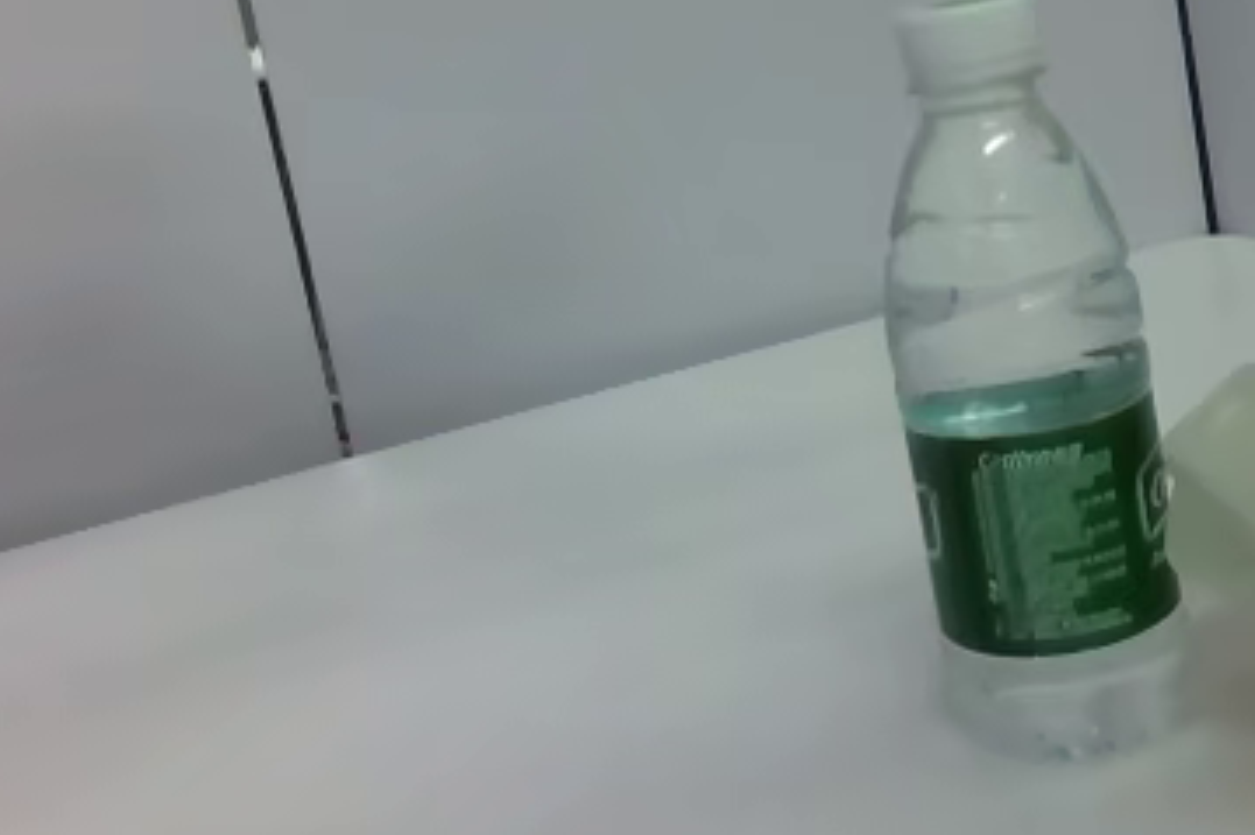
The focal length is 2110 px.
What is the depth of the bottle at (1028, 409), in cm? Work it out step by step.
True size ≈ 17.9 cm
Opposite edges: (968, 1), (1081, 758)
Size in pixels = sqrt((1081 - 968)^2 + (758 - 1)^2) = 765 px
Depth = focal length * true size / size in pixels = 2110 * 17.9 / 765 = 49.4 cm
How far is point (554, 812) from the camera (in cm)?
52.0
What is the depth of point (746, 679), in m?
0.577
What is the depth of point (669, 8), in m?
0.903
